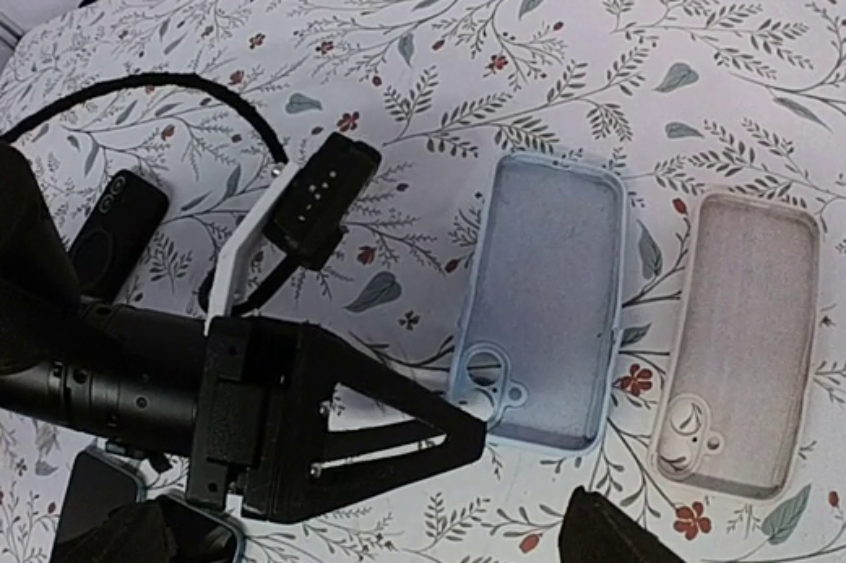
To get the tool pointing straight at the black phone at x=210, y=544, which way do I go and by how much, in centimetres? No need to be exact.
9 to the left; 19 down
